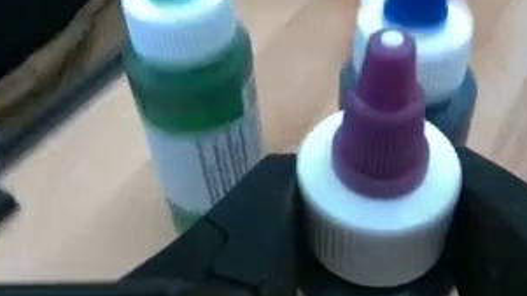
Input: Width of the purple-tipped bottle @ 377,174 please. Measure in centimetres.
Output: approx. 1.1cm
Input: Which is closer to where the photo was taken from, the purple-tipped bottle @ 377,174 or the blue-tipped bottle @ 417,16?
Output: the purple-tipped bottle
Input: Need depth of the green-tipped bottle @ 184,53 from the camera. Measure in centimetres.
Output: approx. 14.1cm
